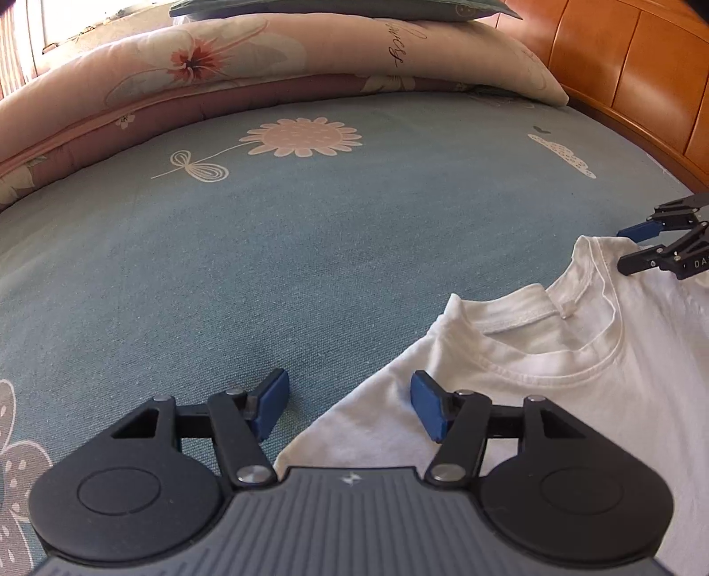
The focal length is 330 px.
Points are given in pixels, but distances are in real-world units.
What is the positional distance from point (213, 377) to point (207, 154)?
29.9cm

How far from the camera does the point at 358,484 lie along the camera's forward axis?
0.059 m

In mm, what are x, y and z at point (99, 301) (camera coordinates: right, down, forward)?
(-185, 1, 190)

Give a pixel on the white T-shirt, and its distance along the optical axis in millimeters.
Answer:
(554, 381), 162 millimeters

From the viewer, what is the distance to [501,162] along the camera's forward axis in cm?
35.2

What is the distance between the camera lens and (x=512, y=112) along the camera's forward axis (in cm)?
54.3

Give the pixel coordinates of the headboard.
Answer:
(629, 75)

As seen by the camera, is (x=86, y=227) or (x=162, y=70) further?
(x=162, y=70)

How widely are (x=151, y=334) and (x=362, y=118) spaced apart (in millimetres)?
401

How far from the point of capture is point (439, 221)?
0.259 meters

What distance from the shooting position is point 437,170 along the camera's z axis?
323 mm

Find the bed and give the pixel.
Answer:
(266, 266)

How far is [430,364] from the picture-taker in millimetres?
160

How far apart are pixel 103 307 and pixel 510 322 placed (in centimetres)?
27.5

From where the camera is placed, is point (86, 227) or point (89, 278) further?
point (86, 227)

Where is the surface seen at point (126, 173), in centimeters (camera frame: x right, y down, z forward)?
(-29.1, -16.3, 33.0)

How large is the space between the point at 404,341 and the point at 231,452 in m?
0.128

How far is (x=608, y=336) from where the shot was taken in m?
0.181

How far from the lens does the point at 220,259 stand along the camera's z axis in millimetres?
220

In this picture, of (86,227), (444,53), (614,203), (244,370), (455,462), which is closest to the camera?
(455,462)
